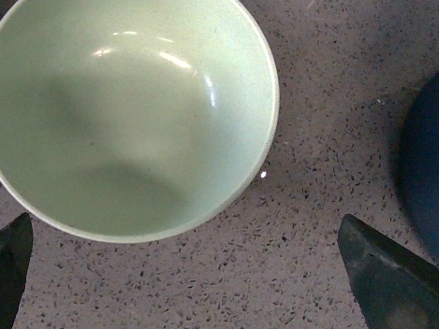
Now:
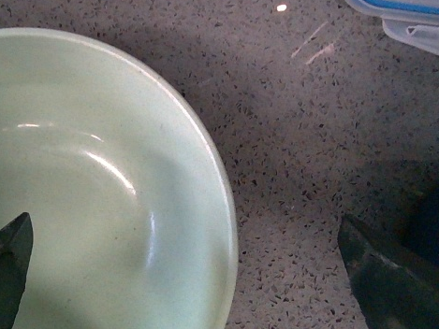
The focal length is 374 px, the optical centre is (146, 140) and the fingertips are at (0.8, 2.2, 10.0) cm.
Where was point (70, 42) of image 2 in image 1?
out of view
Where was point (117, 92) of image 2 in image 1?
[185, 1]
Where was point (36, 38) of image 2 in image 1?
out of view
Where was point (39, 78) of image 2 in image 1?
out of view
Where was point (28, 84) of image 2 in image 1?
[117, 1]
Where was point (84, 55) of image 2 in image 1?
out of view
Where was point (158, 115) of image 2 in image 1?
[218, 17]
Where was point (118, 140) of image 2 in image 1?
[185, 41]
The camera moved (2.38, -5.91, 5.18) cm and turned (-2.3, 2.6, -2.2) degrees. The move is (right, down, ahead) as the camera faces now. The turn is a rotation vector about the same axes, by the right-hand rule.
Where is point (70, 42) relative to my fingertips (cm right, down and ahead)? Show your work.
Same point in image 1: out of view, so can't triangulate
Depth by eye ≈ 12.0 cm
Right of the camera = (x - centre x) * depth / focal length = (70 - 146) * 12.0 / 374 = -2.4 cm
Down from the camera = (y - centre y) * depth / focal length = (42 - 140) * 12.0 / 374 = -3.1 cm
Offset = (right, down, depth) - fingertips = (-2.4, -3.1, 12.0) - (0.8, 2.2, 10.0) = (-3.2, -5.3, 2.0) cm
Between the fingers? no
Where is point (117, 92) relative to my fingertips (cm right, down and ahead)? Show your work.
Same point in image 1: (185, 1)
Lens distortion: small
Corrected for the turn = (185, 1) rotated by (2.3, -2.6, 2.2) degrees = (174, -14)
Disparity in y = -14 - 92 = -106 px
Pixels from centre = -14 - 140 = -154 px
Depth = (focal length * move down - pixels from centre * move ahead) / disparity = (374 * (-5.91) - (-154) * 5.18) / (-106) = (-2210.34 - (-797.72)) / (-106) = -1412.62 / (-106) = 13.3 cm
Right of the camera = (x - centre x) * depth / focal length = (117 - 146) * 13.3 / 374 = -1.0 cm
Down from the camera = (y - centre y) * depth / focal length = (92 - 140) * 13.3 / 374 = -1.7 cm
Offset = (right, down, depth) - fingertips = (-1.0, -1.7, 13.3) - (0.8, 2.2, 10.0) = (-1.8, -3.9, 3.3) cm
Between the fingers? no
